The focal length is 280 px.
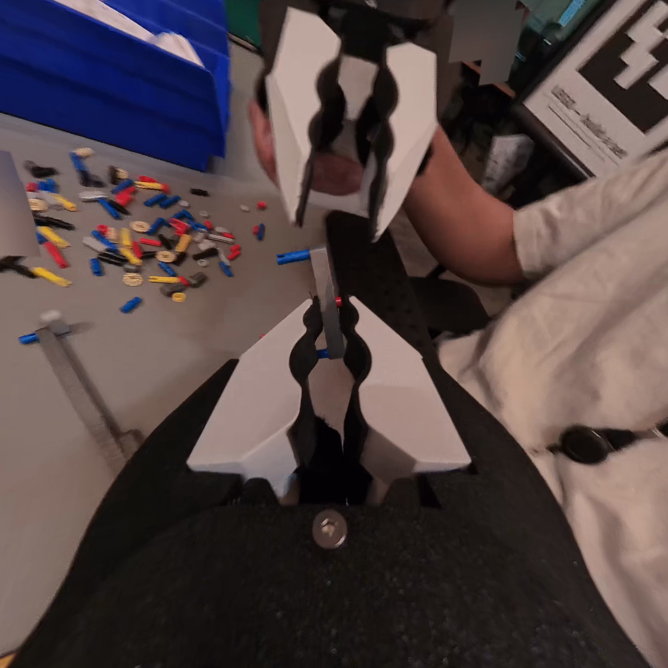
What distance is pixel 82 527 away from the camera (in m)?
0.149

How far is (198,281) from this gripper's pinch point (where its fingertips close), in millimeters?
159

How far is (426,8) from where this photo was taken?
0.442ft

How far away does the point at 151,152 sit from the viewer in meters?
0.299

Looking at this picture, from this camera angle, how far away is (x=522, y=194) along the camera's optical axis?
22.51 inches

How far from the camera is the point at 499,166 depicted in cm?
203.2

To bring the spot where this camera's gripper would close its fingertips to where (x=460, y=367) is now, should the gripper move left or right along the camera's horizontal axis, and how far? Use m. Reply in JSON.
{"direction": "right", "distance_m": 0.166}

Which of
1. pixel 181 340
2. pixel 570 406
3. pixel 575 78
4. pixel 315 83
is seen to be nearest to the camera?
pixel 315 83

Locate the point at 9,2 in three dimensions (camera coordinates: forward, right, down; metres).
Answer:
(0.196, -0.226, -0.232)

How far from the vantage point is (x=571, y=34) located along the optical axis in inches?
17.42

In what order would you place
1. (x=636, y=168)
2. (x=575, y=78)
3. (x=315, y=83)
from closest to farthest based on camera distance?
(x=315, y=83) < (x=636, y=168) < (x=575, y=78)

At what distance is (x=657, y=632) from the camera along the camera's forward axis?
19.6cm

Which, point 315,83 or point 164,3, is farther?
point 164,3

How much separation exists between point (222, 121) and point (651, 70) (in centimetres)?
61.1

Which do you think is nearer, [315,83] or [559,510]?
[559,510]

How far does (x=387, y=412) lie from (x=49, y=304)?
24.6 centimetres

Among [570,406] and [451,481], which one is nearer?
[451,481]

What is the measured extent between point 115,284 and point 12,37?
199mm

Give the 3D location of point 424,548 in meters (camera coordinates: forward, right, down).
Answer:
(0.047, 0.015, 0.036)

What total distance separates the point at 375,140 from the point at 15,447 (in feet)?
0.807

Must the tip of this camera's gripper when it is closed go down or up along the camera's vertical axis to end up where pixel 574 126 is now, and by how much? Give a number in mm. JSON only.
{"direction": "up", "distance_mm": 335}

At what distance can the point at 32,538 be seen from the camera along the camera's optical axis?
140mm

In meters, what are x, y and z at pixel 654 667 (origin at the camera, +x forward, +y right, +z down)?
(0.199, 0.228, 0.237)

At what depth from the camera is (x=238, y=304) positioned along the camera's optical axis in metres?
0.256

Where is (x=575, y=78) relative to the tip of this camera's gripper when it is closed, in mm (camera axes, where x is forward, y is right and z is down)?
(302, 393, -401)

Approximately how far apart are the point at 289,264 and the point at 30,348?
0.212 metres

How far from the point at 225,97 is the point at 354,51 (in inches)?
10.48
